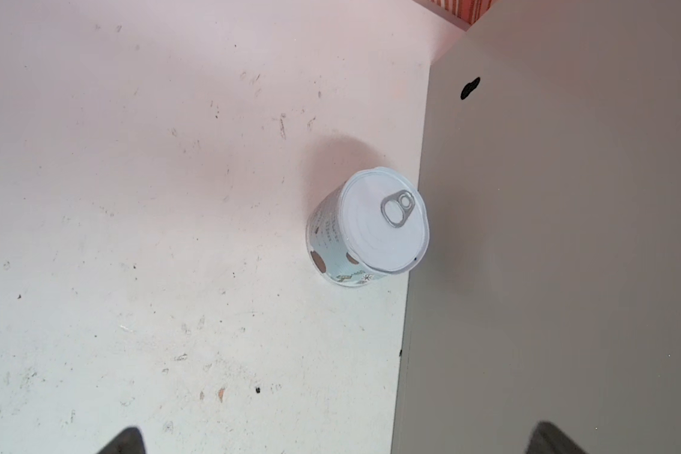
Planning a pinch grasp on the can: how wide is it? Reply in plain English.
Something like 0.094 m.
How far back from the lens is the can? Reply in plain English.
Close to 0.281 m.
